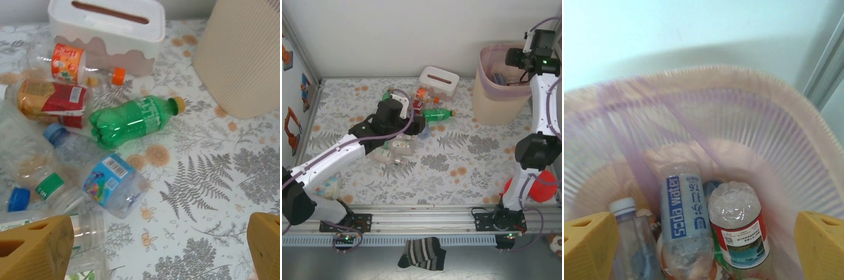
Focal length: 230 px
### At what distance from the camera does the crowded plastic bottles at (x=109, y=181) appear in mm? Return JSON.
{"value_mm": 277}

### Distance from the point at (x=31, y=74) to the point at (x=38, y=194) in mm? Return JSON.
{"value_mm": 220}

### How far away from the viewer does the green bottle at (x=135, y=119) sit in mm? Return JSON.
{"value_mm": 339}

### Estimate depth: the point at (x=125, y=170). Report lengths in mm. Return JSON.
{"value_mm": 289}

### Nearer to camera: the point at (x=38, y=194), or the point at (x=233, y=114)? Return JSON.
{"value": "point at (x=38, y=194)"}

